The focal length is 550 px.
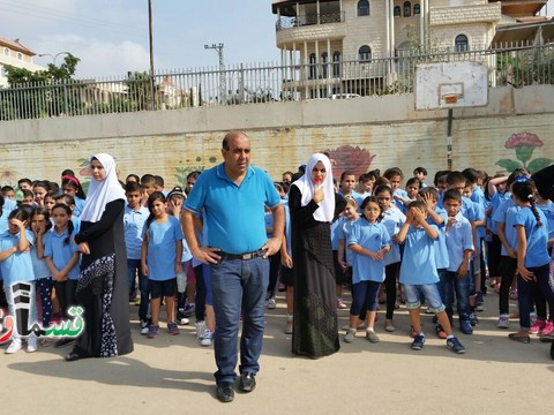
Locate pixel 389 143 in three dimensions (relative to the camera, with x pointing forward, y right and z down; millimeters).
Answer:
(12890, 2636, -1501)

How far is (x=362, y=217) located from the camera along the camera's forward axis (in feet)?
17.5

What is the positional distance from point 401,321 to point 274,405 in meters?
2.54

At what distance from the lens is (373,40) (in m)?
34.4

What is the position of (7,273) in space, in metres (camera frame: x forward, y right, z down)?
(5.22, -2.56, 0.63)

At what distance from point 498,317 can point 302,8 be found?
3272cm

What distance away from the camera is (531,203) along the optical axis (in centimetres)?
512

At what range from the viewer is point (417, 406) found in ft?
11.9

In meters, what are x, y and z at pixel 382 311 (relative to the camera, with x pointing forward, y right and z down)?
(6.35, 1.22, 1.21)

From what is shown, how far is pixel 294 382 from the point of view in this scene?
13.6 ft

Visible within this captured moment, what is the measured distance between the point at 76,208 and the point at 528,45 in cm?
1073

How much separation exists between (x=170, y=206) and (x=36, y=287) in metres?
1.58

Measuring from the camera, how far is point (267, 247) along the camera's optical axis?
4.01 m

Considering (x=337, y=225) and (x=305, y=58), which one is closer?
(x=337, y=225)

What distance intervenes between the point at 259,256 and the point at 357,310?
5.50ft

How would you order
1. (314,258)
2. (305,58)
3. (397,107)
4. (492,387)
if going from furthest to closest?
(305,58) → (397,107) → (314,258) → (492,387)

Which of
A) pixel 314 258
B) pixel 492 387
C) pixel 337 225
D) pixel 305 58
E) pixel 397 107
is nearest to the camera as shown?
pixel 492 387

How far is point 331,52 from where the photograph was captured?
1403 inches

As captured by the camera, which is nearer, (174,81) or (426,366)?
(426,366)

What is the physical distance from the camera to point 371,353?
4797 millimetres

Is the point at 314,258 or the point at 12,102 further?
the point at 12,102

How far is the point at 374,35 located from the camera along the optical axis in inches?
1352

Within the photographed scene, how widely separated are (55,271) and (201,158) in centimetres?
882
